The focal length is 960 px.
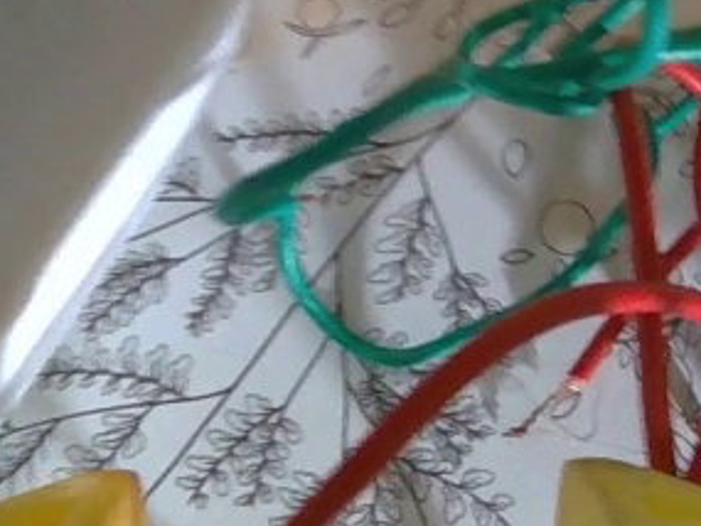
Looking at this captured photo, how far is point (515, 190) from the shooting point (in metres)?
0.156

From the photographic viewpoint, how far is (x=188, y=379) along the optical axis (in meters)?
0.149

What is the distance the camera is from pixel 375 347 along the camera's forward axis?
0.149 meters

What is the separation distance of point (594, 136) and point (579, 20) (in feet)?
0.064

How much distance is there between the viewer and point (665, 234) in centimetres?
15.5

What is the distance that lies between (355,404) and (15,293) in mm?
55

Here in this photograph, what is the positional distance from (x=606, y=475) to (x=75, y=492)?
47 mm

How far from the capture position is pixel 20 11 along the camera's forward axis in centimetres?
15.6

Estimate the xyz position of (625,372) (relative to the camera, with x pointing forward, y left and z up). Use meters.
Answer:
(0.151, -0.043, -0.017)

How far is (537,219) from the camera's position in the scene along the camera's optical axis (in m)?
0.155

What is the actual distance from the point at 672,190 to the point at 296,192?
0.201 ft

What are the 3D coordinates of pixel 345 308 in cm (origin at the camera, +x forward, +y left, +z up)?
(15.2, 0.1, -0.7)

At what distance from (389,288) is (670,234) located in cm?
4.6

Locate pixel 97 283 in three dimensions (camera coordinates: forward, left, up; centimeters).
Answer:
(15.1, 4.0, -0.3)

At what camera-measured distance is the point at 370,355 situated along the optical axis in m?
0.149

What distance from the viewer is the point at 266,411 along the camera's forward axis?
0.149 metres

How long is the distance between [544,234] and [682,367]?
0.029 m

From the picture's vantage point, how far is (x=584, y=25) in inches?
6.10
